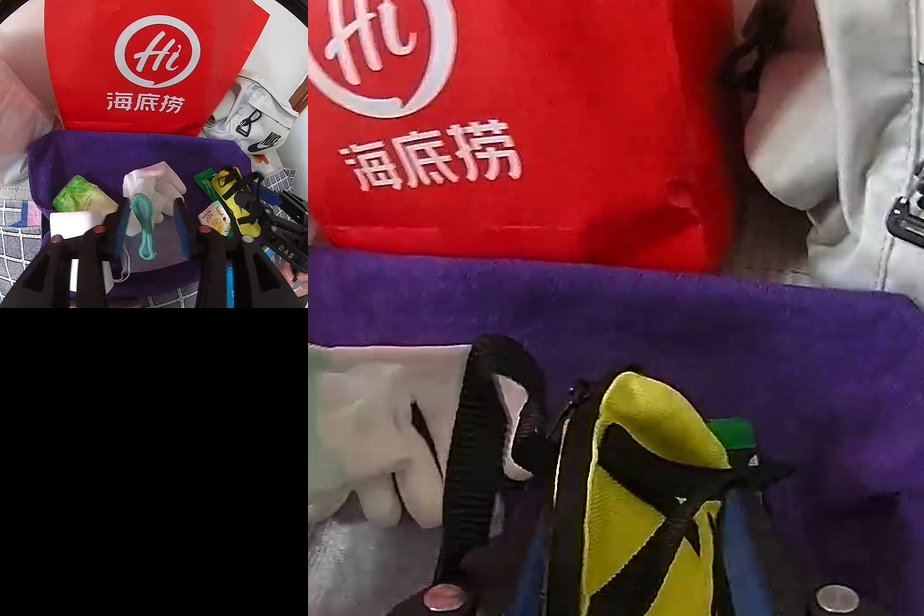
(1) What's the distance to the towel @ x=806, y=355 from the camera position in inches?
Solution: 7.6
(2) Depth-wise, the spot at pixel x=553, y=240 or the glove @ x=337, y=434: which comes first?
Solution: glove @ x=337, y=434
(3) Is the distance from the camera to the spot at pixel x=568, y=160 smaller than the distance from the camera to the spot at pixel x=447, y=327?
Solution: Yes
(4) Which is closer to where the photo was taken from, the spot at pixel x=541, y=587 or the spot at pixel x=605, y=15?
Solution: spot at pixel x=541, y=587
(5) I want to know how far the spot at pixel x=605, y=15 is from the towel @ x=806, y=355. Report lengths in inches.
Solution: 5.4
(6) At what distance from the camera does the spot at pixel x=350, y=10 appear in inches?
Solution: 6.6
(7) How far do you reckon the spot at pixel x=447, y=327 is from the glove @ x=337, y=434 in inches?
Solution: 3.4
